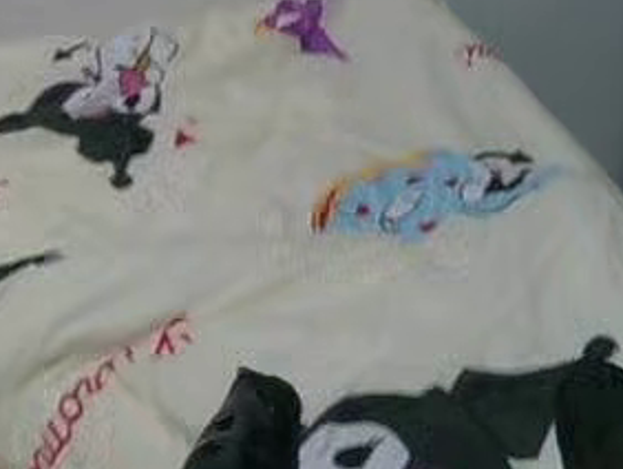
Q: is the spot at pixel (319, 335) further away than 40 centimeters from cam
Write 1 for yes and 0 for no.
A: 1
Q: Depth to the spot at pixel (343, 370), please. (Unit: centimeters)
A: 51 centimeters
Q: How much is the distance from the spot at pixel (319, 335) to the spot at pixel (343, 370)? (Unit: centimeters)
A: 4 centimeters
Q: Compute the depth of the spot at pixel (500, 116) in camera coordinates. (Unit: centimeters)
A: 81 centimeters
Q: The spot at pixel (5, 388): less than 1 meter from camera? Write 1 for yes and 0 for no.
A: 1
